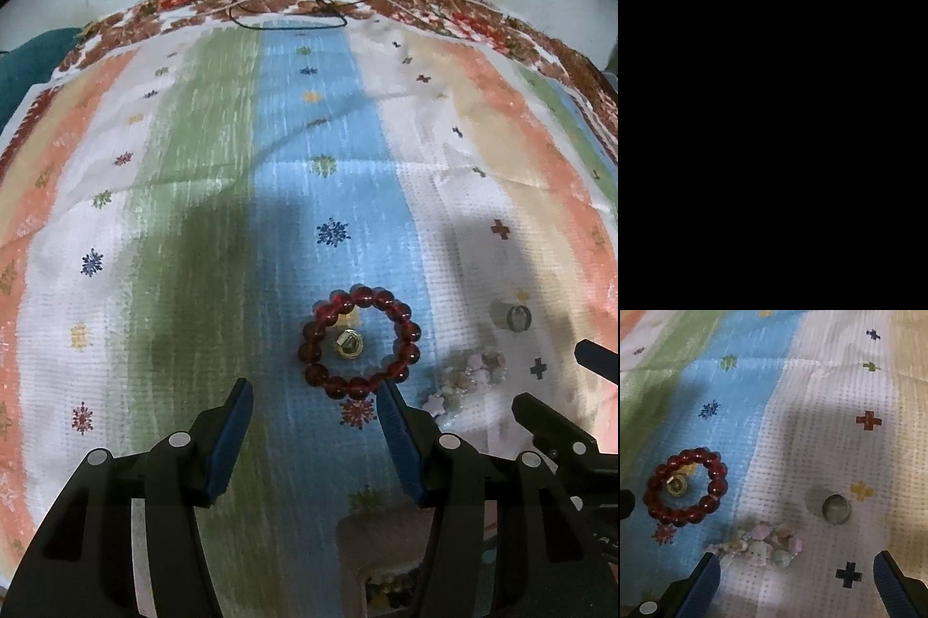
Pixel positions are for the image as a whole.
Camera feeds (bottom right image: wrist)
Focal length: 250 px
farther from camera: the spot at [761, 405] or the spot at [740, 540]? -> The spot at [761, 405]
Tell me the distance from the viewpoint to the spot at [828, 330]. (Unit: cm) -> 24 cm
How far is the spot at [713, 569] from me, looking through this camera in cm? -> 10 cm
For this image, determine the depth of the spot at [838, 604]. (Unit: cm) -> 13 cm
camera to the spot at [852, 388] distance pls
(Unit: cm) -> 20 cm
